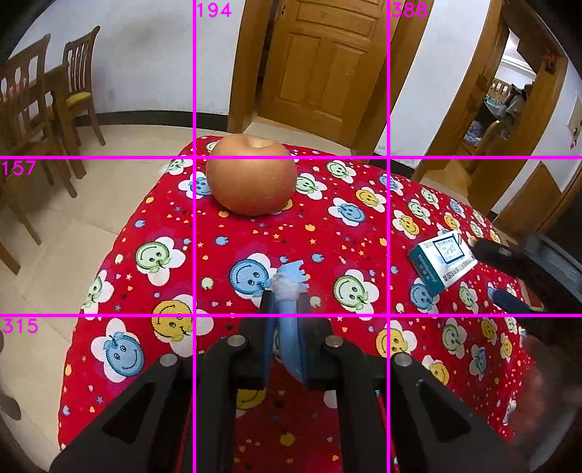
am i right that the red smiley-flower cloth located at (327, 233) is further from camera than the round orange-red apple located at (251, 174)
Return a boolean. True
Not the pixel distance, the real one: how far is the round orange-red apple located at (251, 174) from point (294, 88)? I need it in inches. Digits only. 62.4
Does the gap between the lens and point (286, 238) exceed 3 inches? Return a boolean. True
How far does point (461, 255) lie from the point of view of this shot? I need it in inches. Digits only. 7.2
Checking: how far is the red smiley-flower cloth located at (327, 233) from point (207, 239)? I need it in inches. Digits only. 3.9
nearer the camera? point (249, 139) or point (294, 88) point (249, 139)
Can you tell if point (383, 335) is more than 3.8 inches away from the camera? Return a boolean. True
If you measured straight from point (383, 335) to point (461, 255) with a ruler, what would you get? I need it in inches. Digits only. 5.2
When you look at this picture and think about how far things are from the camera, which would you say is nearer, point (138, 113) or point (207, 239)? point (207, 239)
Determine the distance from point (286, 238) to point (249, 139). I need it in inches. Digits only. 3.3
